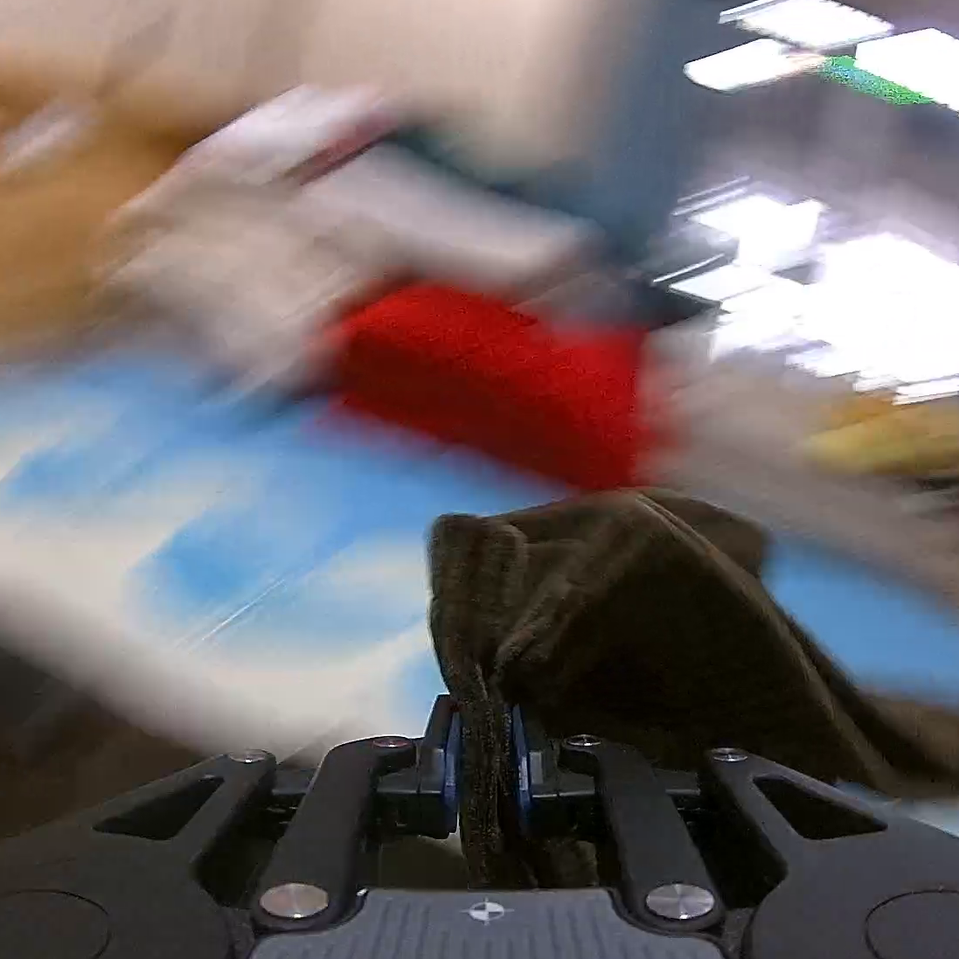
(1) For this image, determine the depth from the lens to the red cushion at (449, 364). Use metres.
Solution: 1.117 m
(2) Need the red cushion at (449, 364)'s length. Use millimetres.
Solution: 585 mm
